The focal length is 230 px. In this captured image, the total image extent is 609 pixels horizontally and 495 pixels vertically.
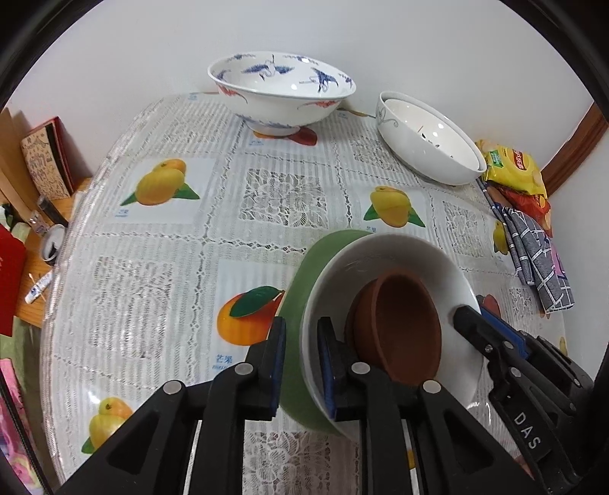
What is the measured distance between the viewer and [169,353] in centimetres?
14.1

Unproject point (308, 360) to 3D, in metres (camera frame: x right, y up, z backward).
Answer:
(0.003, -0.036, -0.083)

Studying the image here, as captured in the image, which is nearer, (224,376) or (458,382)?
(224,376)

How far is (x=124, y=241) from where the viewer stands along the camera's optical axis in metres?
0.165

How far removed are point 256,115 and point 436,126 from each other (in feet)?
1.063

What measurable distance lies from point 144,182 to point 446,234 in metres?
0.355

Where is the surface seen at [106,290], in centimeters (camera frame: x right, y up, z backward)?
(-16.2, -2.2, -14.5)

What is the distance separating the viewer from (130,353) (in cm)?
13.3

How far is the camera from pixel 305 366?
82 mm

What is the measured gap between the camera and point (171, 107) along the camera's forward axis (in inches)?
10.24

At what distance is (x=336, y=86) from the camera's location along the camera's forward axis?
24.3 centimetres

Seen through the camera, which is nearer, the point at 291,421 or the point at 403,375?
the point at 403,375

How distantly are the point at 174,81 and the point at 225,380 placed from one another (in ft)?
1.432

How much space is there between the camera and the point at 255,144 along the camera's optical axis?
24.7 centimetres

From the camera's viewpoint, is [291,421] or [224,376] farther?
[291,421]

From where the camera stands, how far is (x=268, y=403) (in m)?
0.066

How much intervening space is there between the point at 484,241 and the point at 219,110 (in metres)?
0.436

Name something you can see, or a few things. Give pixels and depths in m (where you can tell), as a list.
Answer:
- green plate (305, 282)
- blue-patterned bowl (282, 91)
- brown clay bowl (396, 324): 0.122 m
- fruit-print lace cloth (160, 267)
- large white bowl (426, 141): 0.217 m
